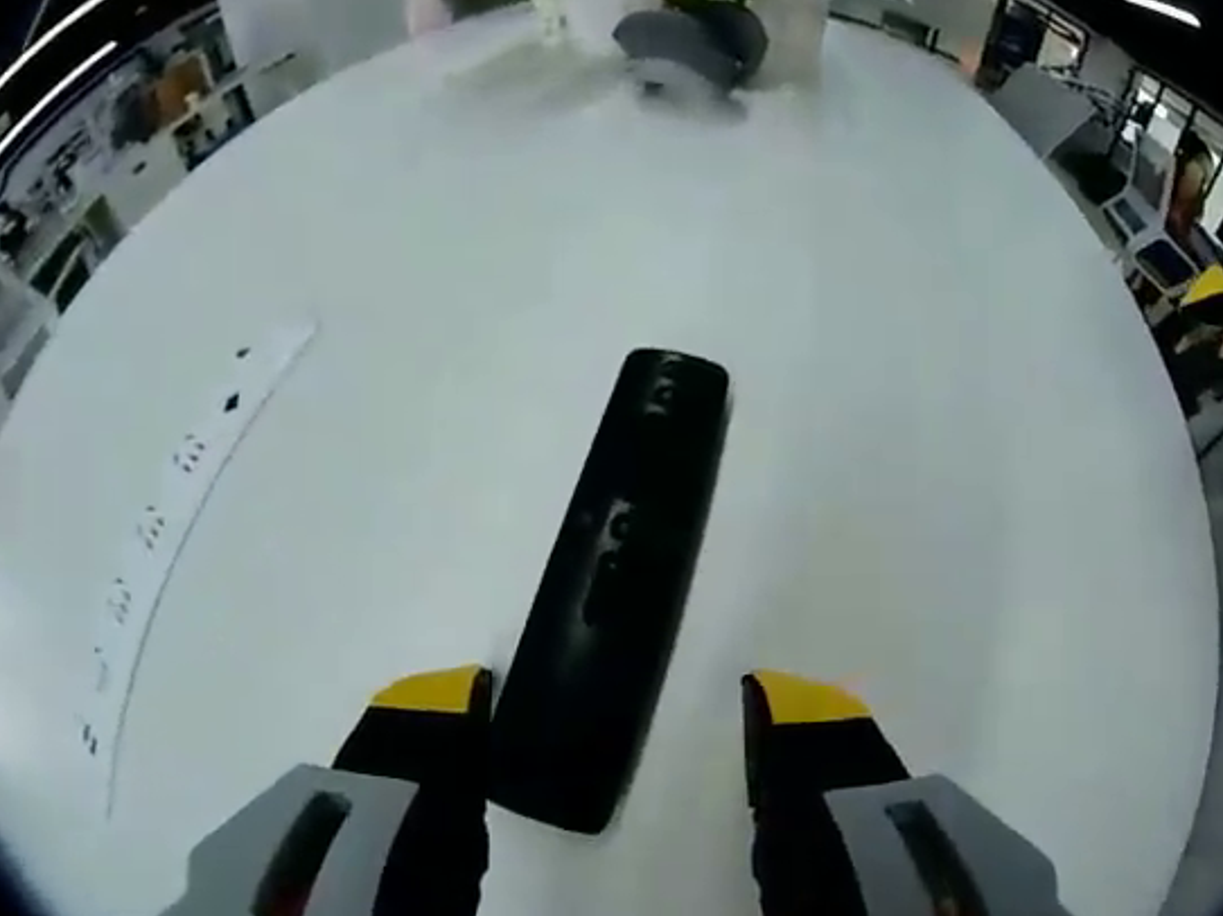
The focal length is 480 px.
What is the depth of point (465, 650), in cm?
13.2
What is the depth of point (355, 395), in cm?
18.1
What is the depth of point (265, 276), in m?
0.231
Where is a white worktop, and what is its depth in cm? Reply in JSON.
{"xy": [939, 443], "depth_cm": 17.0}
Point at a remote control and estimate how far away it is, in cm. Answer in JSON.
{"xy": [619, 583], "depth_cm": 12.8}
